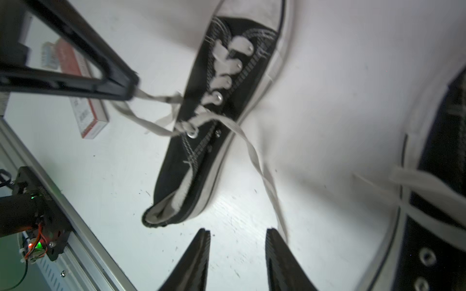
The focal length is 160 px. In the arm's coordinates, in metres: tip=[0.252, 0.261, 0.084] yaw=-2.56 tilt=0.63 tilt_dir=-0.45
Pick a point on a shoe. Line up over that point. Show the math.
Shoe: at (420, 261)
Going straight down, the gripper lands at: (261, 202)
Offset right in the picture ≈ 0.107 m
Offset up in the picture ≈ -0.017 m
Picture right, in the arm's axes = (cos(yaw), sin(yaw)) = (cos(-2.56), sin(-2.56)) = (-0.836, -0.549)
Picture up, in the arm's axes = (-sin(yaw), cos(yaw)) = (0.549, -0.836)
Move = offset right × picture right + offset up × picture up = 0.107 × (-0.836, -0.549) + (-0.017) × (0.549, -0.836) = (-0.099, -0.045) m
Target = tip + move = (0.252, 0.261) + (-0.099, -0.045) = (0.153, 0.216) m
Length of the move = √((-0.099)² + (-0.045)²) = 0.109 m
Lined up already (within 0.02 m)? 0.109 ≥ 0.02, so no
